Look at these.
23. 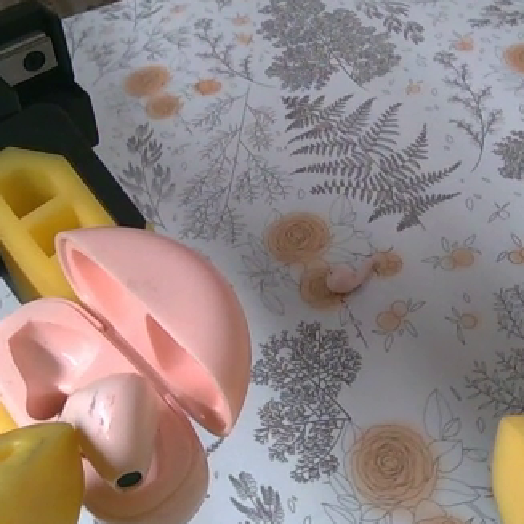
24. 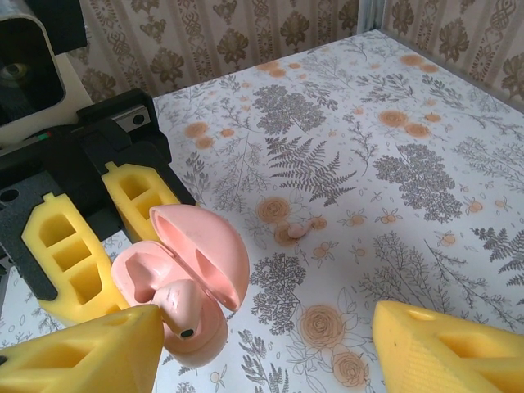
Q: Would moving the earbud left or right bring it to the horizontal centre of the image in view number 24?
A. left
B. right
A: B
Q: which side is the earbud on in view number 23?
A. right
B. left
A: B
